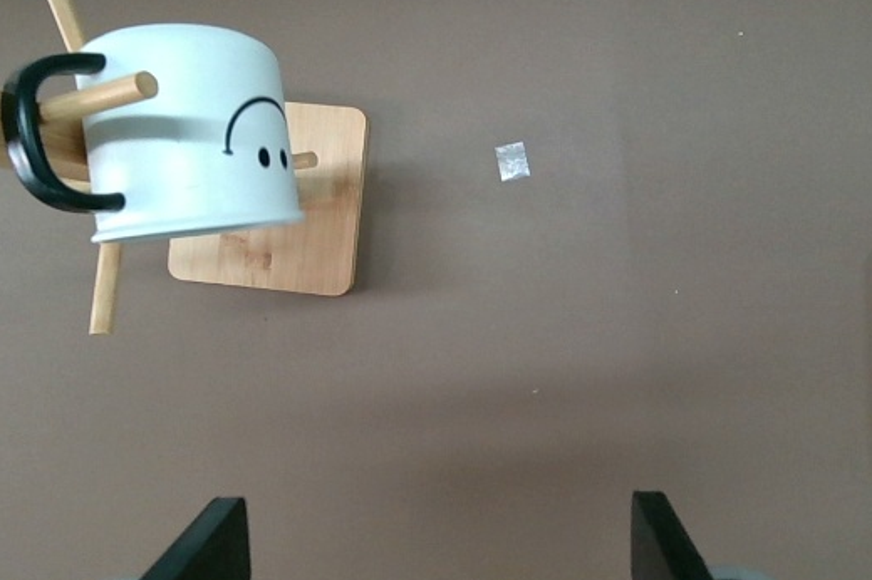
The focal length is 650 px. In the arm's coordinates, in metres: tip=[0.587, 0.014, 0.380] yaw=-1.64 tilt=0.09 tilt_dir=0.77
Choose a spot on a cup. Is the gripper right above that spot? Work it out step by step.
Cup: pixel (195, 160)
Going straight down, the gripper lands at: (505, 324)
Offset right in the image ≈ -0.118 m
Offset up in the image ≈ 0.105 m
Image right, in the arm's axes = (cos(yaw), sin(yaw)) = (cos(-1.64), sin(-1.64)) = (-0.069, -0.998)
Image up, in the arm's axes = (-sin(yaw), cos(yaw)) = (0.998, -0.069)
Move = offset right * image right + offset up * image up = -0.118 * (-0.069, -0.998) + 0.105 * (0.998, -0.069) = (0.113, 0.111) m
New position = tip + move = (0.587, 0.014) + (0.113, 0.111) = (0.700, 0.125) m
Distance to move = sqrt(0.113^2 + 0.111^2) = 0.158 m
Lined up (within 0.02 m)? 0.158 >= 0.02, so no
